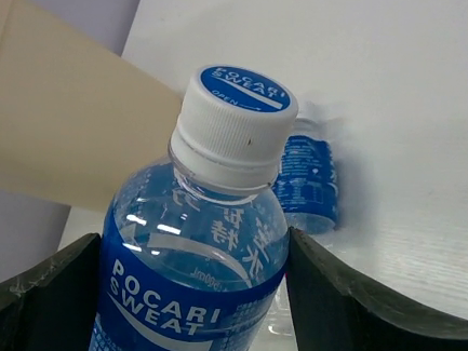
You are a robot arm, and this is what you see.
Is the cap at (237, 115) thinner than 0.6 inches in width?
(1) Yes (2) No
2
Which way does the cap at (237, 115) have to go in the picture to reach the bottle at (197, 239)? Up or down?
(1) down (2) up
1
